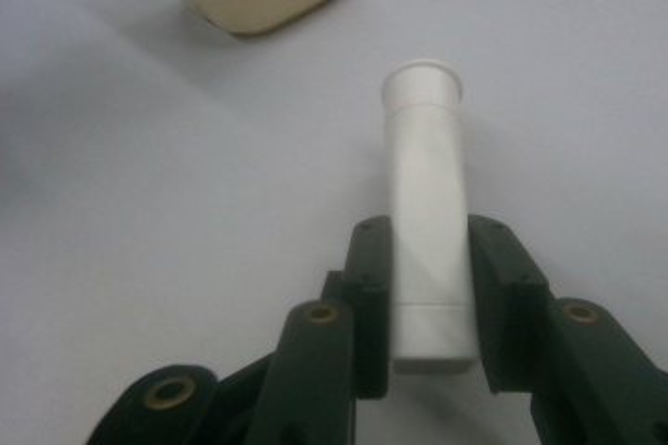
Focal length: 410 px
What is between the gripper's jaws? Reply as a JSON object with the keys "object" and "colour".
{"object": "tube-like object", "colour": "white"}
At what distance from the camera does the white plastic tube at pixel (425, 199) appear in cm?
8.5 cm
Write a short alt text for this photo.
A dark two-fingered gripper has its jaws around a white tube-like object above a pale, plain surface.
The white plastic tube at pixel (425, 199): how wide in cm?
1.6 cm
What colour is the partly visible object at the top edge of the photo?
It is beige or tan.
